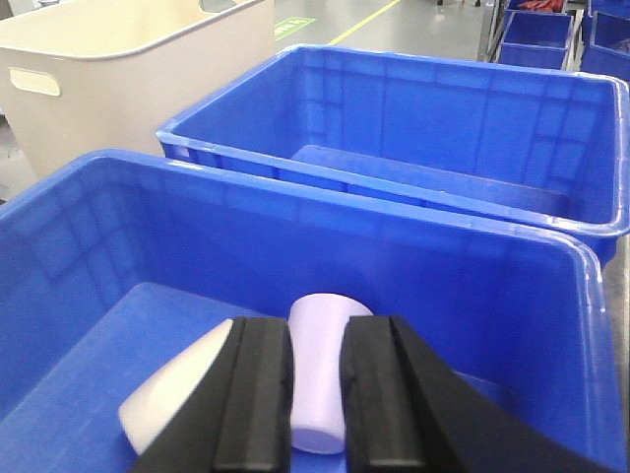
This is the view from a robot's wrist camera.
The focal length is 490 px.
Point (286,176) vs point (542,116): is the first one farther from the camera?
No

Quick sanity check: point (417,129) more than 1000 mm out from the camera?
No

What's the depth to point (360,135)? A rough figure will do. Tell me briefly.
721 mm from the camera.

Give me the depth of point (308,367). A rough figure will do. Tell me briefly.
The depth is 358 mm.

